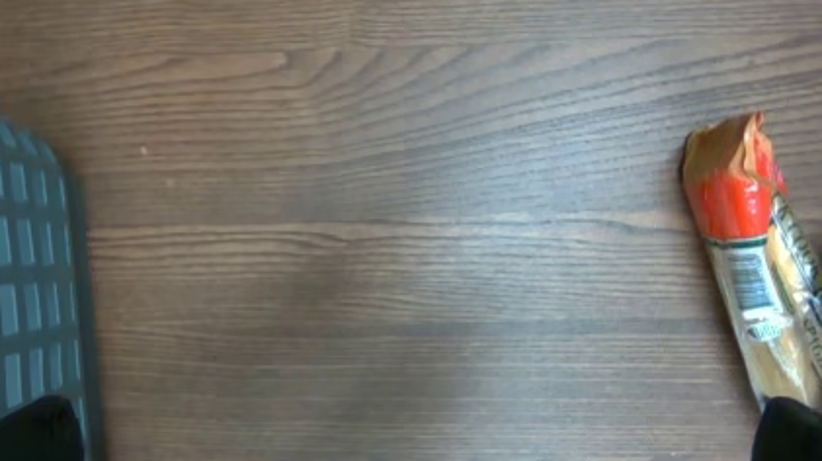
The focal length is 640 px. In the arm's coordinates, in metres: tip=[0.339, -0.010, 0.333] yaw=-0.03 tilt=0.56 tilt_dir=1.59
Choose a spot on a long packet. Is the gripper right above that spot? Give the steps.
Long packet: at (801, 346)
Going straight down, the gripper lands at: (419, 308)
Offset right in the picture: about 0.234 m
Offset up in the picture: about -0.020 m
Picture right, in the arm's axes = (cos(yaw), sin(yaw)) = (cos(-0.03), sin(-0.03)) = (1.000, -0.030)
Picture up, in the arm's axes = (-sin(yaw), cos(yaw)) = (0.030, 1.000)
Move = offset right * picture right + offset up * picture up = 0.234 * (1.000, -0.030) + (-0.020) * (0.030, 1.000) = (0.233, -0.027) m
Target = tip + move = (0.339, -0.010) + (0.233, -0.027) = (0.572, -0.037) m
Distance to move = sqrt(0.233^2 + (-0.027)^2) = 0.235 m
Lined up (within 0.02 m)? 0.235 >= 0.02, so no
